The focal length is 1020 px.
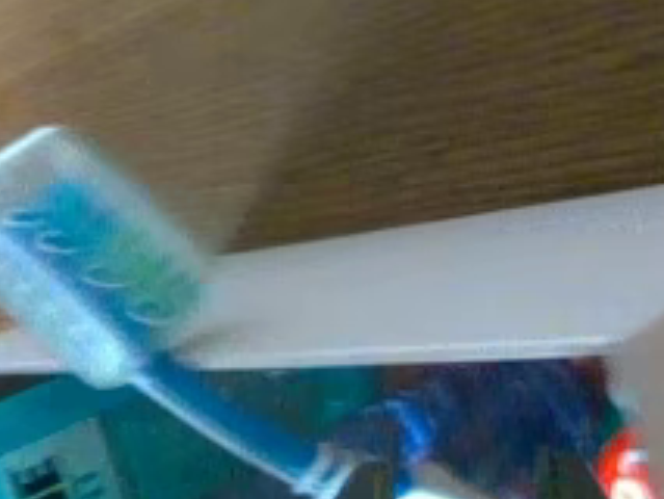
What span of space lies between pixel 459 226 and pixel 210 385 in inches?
3.13

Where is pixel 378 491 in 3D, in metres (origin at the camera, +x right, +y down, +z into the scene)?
(0.004, 0.021, 0.090)

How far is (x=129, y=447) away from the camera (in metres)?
0.220

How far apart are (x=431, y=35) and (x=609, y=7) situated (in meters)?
0.046

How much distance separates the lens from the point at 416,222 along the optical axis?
0.239 m

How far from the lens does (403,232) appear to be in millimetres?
231

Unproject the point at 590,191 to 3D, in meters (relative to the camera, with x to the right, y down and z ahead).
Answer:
(0.053, -0.012, 0.202)

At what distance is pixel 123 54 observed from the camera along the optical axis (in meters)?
0.307

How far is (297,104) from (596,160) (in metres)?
0.088

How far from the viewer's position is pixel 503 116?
21.2 cm

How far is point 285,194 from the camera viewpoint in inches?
10.65

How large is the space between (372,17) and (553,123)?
0.174 ft

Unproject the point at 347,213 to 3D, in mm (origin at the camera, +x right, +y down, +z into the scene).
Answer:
(5, -9, 255)

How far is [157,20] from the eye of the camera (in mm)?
291

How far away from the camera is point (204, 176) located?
295 millimetres

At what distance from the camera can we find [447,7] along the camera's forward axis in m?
0.214
